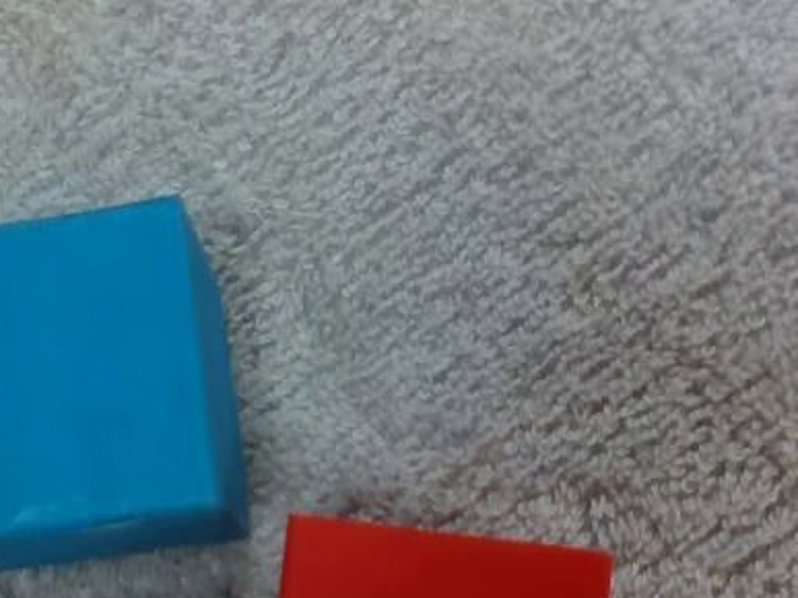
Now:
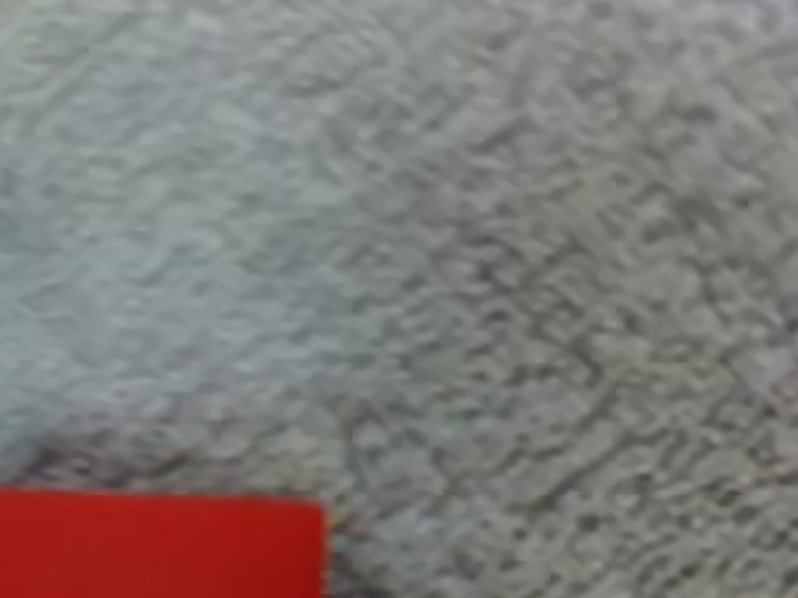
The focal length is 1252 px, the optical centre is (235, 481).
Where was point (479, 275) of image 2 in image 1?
[691, 390]
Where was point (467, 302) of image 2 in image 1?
[681, 410]
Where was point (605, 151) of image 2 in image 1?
[790, 303]
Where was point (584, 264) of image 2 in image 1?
[773, 388]
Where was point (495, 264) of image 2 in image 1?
[704, 383]
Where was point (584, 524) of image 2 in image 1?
[768, 587]
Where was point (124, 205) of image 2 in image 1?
[420, 321]
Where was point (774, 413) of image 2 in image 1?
out of view
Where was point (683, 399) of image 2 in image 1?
out of view
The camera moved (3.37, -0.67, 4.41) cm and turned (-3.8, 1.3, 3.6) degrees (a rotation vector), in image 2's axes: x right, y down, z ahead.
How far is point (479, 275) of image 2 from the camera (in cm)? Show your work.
Same point in image 1: (691, 390)
Lens distortion: small
With the camera's turn undone = (691, 390) rotated by (3.8, -1.3, -3.6) degrees = (653, 279)
Shift in x = 653 - 479 = 174 px
Pixels from centre = 653 - 235 = 418 px
Depth = (focal length * move right - pixels from centre * move ahead) / shift = (1252 * 3.37 - 418 * 4.41) / 174 = (4219.24 - 1843.38) / 174 = 2375.86 / 174 = 13.7 cm
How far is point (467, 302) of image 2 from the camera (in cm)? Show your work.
Same point in image 1: (681, 410)
Lens distortion: small
With the camera's turn undone = (681, 410) rotated by (3.8, -1.3, -3.6) degrees = (644, 300)
Shift in x = 644 - 467 = 177 px
Pixels from centre = 644 - 235 = 409 px
Depth = (focal length * move right - pixels from centre * move ahead) / shift = (1252 * 3.37 - 409 * 4.41) / 177 = (4219.24 - 1803.69) / 177 = 2415.55 / 177 = 13.6 cm
